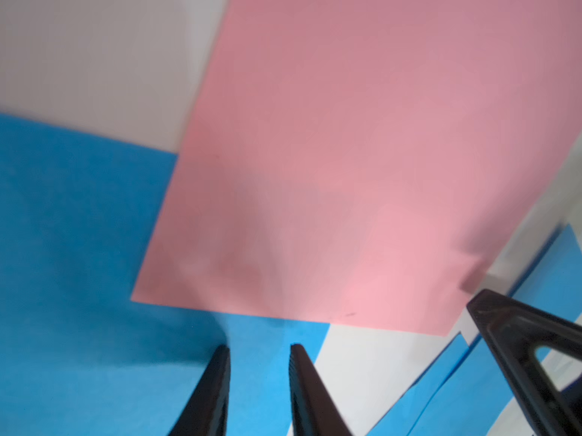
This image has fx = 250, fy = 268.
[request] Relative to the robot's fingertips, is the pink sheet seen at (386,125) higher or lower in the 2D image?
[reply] Higher.
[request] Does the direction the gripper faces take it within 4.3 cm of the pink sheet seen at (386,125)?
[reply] Nope.
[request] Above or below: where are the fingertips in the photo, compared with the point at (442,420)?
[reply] Above.
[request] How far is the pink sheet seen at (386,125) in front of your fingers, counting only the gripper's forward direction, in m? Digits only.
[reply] 0.026
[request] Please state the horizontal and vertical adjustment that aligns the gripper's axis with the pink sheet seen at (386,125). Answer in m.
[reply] right by 0.041 / up by 0.076
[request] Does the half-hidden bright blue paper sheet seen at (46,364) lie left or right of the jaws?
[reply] left
